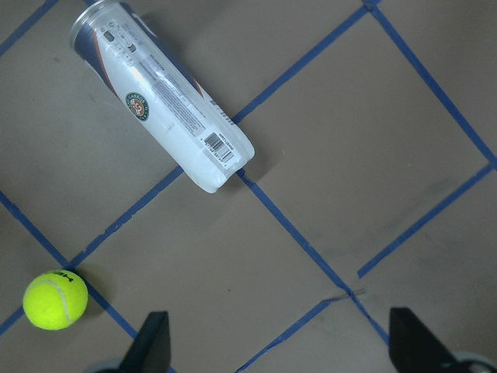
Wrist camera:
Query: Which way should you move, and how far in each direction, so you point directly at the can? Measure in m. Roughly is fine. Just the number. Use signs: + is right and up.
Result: [-0.10, +0.13]
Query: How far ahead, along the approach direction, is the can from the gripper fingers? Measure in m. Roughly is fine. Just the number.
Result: 0.20
